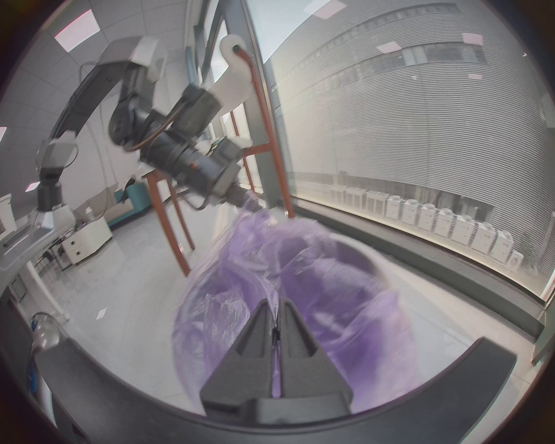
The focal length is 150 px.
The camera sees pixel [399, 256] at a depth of 44 cm.
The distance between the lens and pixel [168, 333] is 32 cm.
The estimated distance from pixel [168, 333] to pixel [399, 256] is 80 cm.
